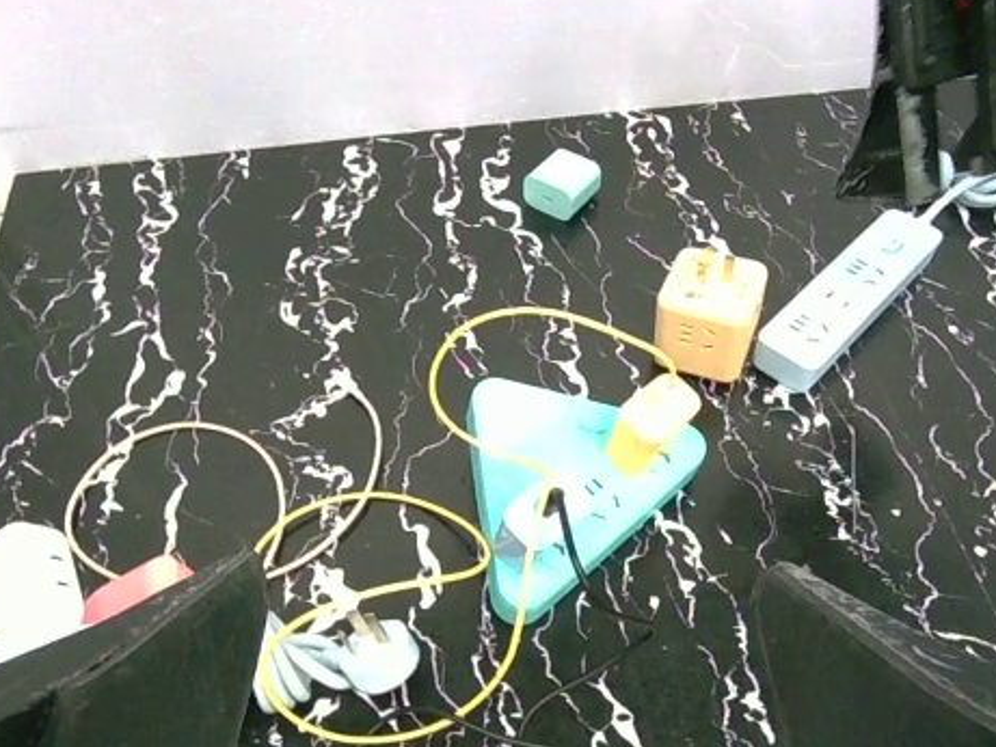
Is the yellow plug located at 651,417 narrow enough to fit between the fingers when they open to 0.02 m? Write 1 for yes and 0 for no.
Answer: 0
Express, in the camera's frame, the shift needed to bring the triangular power strip located at 552,428 to the location of the yellow plug located at 651,417: left/right, up/down, forward/back. I need it in metres. A rough figure will do.
Answer: right 0.05 / up 0.00 / back 0.04
